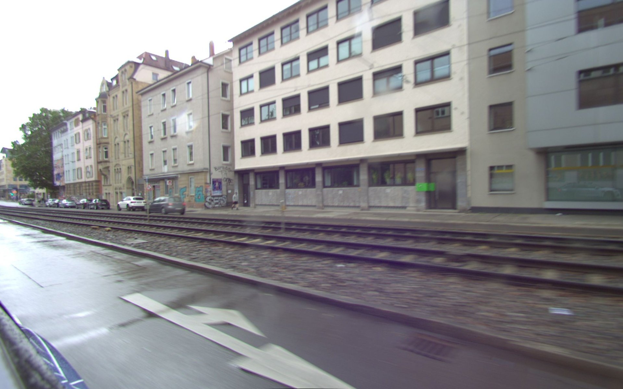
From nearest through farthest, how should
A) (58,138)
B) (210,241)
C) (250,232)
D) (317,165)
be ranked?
(210,241)
(250,232)
(317,165)
(58,138)

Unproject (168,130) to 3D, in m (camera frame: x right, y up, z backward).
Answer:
(-16.18, 7.14, -38.00)

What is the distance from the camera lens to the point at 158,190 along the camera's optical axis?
4069 centimetres

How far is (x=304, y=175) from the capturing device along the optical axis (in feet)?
101

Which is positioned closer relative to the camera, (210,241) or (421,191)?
(210,241)

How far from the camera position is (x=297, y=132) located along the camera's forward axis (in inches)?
1084

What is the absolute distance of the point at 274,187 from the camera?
33386 millimetres

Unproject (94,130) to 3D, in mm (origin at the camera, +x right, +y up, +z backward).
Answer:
(-36696, 10589, -56103)

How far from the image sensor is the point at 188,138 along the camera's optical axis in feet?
116

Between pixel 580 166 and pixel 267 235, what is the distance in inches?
604

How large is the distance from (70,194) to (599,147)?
7899cm

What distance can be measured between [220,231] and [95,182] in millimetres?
55247

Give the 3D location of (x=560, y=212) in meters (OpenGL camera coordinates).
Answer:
(12.47, -0.92, -15.90)

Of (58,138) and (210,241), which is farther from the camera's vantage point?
(58,138)

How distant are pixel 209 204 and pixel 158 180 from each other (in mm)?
10761

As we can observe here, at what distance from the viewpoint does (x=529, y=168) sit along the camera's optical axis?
54.8 feet

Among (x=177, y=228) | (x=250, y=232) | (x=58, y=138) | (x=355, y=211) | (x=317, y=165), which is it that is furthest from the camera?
(x=58, y=138)

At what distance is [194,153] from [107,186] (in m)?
26.4

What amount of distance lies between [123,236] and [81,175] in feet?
198

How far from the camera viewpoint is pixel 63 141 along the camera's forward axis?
68.2 metres

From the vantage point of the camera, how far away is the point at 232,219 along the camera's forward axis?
56.6 feet

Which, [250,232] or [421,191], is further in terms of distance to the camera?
[421,191]

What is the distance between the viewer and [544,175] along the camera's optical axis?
16333mm
